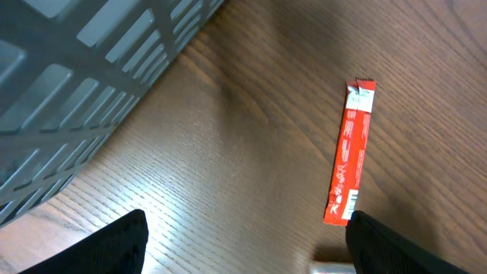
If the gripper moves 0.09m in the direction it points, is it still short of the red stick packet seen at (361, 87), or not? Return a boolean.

True

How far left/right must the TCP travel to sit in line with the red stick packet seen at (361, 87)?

Right 0.124m.

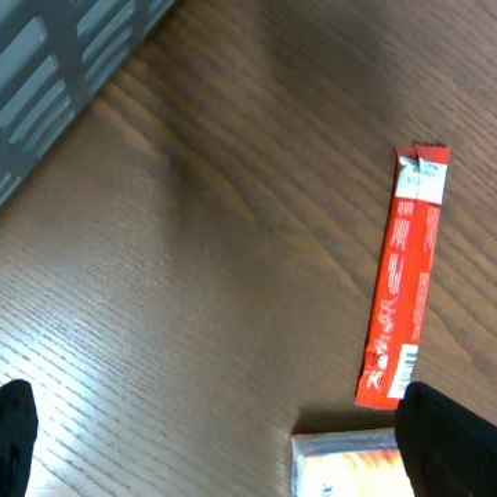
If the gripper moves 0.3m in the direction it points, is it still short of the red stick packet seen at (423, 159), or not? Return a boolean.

False

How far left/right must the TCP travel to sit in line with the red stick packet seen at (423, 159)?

Right 0.123m.

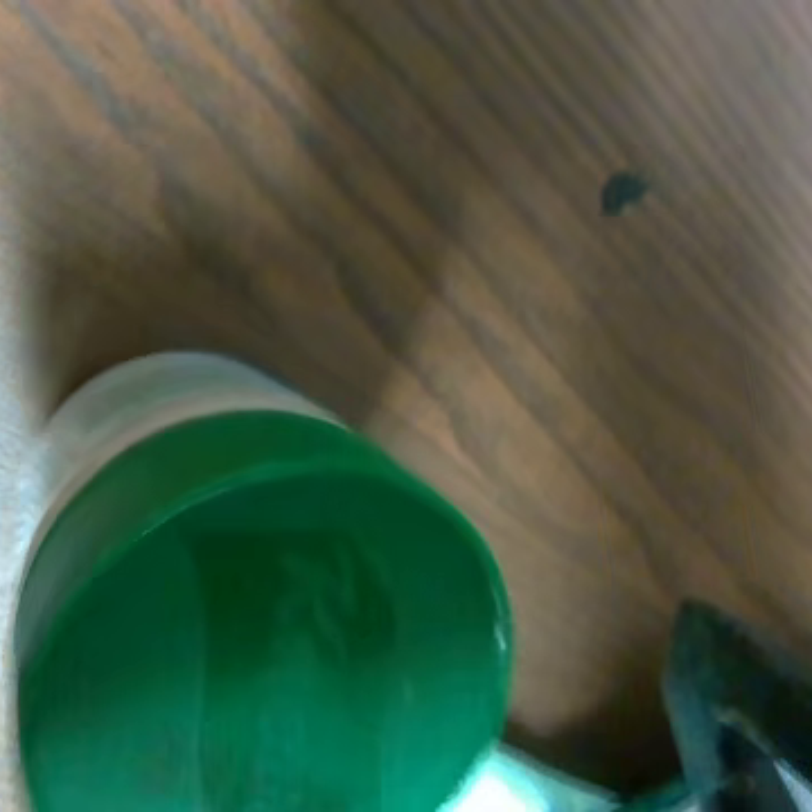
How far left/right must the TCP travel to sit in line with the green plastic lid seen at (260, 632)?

Left 0.005m.

